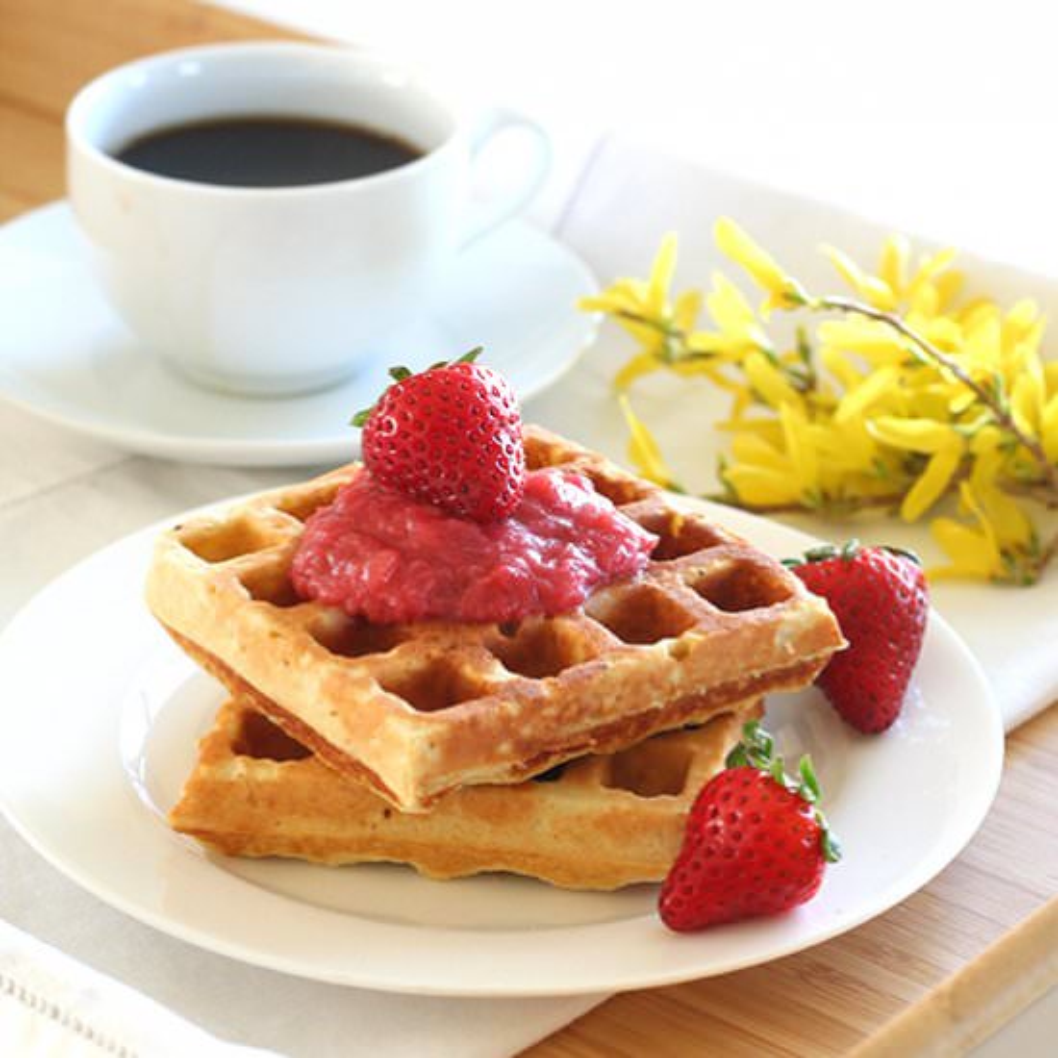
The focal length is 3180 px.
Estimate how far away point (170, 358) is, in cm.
85.2
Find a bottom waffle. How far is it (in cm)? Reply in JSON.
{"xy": [470, 822], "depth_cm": 63.3}
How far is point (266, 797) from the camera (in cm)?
63.6
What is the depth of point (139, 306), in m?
0.835
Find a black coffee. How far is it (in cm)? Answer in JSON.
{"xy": [266, 152], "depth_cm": 86.6}
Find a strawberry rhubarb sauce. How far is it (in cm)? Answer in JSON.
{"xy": [466, 556], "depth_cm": 64.9}
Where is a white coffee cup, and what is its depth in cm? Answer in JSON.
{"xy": [277, 241], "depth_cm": 81.0}
